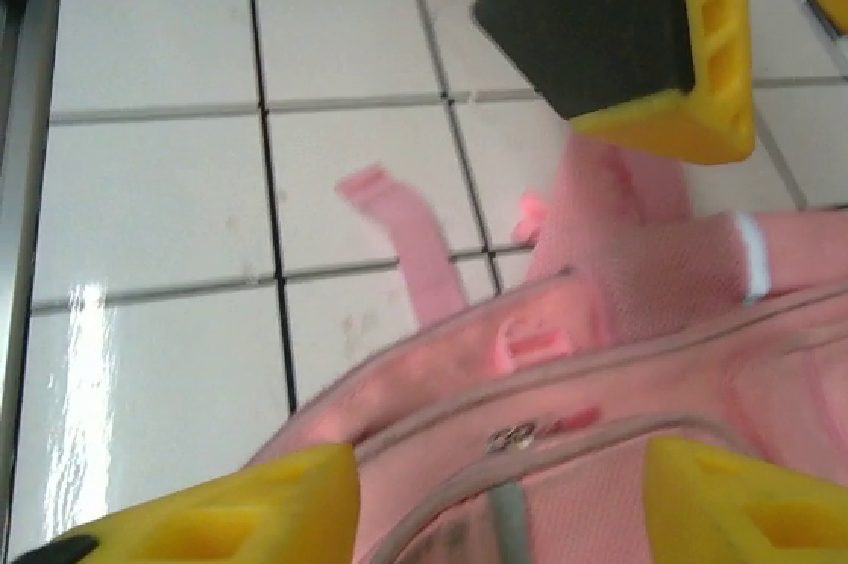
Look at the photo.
[request] If this picture were rotated 180 degrees, would the pink strap at column 436, row 291 end up to the right or left of the grey-white reflective strip at column 760, row 279?
[reply] Right
[request] Would a depth camera at this viewpoint give the pink strap at column 436, row 291 a greater depth reading than the grey strip at column 507, row 499?
[reply] Yes
[request] If columns are counted from the image's right edge, is the grey strip at column 507, row 499's column number minus the grey-white reflective strip at column 760, row 279's negative or positive?
[reply] Positive
